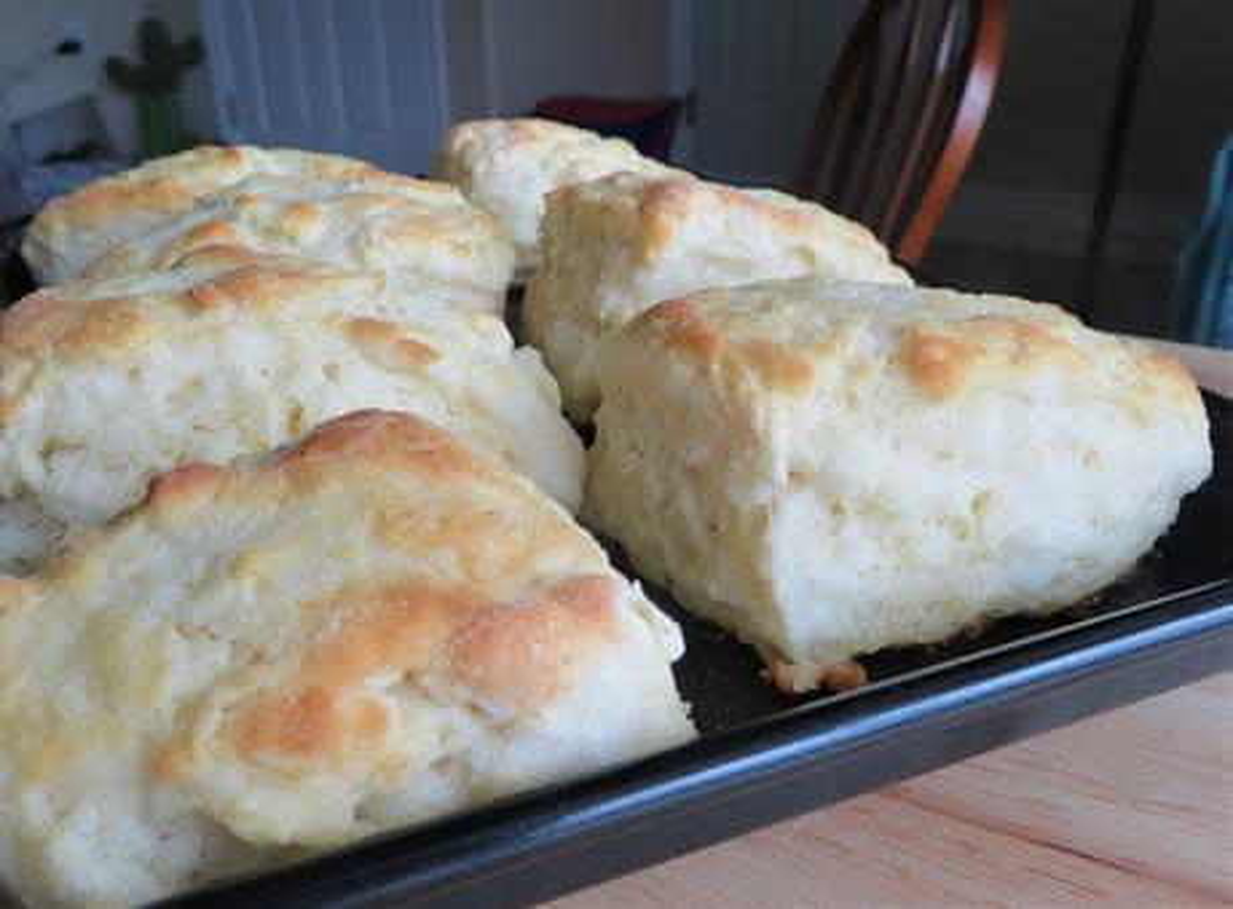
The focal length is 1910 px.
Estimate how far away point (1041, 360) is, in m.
0.249
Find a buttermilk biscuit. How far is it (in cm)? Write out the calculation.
Pixel: (880, 462)
Edges: (591, 467), (1207, 457)
Span in pixels = √((1207 - 591)² + (467 - 457)²) = 616 px
True span ≈ 8.0 cm
Distance from the camera = focal length × true span / span in pixels = 1910 × 8.0 / 616 = 24.8 cm
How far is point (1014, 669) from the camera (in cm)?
22.8
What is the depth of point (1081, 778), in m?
0.248
